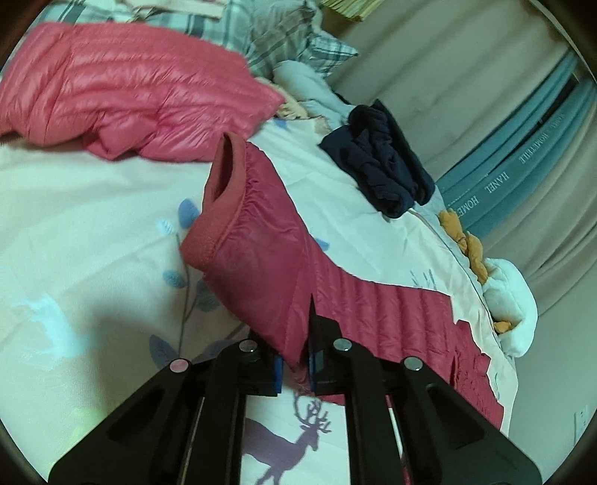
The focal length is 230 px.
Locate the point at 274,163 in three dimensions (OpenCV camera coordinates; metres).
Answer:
(-0.036, -0.131, 0.366)

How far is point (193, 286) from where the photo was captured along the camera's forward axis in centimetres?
17.4

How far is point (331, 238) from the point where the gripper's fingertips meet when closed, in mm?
219

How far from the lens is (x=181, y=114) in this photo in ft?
0.702

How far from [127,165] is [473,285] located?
32.56 inches

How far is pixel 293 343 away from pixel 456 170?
135.3cm

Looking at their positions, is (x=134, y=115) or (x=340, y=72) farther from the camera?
(x=340, y=72)

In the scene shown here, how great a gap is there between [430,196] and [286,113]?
442mm

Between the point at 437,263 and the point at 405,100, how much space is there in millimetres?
996

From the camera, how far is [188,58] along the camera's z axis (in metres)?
0.233

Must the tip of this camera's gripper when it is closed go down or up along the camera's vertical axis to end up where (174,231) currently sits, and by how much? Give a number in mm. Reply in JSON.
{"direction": "up", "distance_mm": 45}

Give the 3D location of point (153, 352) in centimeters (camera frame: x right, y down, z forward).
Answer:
(-9.9, 7.7, 12.3)

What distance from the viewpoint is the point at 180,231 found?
0.639 feet

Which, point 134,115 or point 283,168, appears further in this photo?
point 283,168

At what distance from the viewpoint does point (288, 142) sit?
449 mm

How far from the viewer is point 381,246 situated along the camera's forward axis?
1.414 ft

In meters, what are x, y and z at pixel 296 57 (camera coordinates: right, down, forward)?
(0.004, -0.639, 0.603)

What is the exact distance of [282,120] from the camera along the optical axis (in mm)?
504

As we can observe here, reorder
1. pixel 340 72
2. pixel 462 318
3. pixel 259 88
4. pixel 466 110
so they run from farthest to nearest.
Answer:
pixel 340 72
pixel 466 110
pixel 462 318
pixel 259 88

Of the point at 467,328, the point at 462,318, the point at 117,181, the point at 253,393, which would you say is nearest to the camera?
the point at 253,393

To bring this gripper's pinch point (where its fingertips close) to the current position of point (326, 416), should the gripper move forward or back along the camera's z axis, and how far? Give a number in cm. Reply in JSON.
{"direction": "forward", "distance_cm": 3.5}

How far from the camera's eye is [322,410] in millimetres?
168

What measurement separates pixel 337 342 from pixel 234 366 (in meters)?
0.039

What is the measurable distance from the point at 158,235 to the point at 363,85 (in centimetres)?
137.1

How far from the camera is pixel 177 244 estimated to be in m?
0.186

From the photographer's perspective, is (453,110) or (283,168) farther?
(453,110)

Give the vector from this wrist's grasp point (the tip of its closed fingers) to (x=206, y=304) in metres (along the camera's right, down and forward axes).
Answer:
(-0.072, 0.016, 0.042)
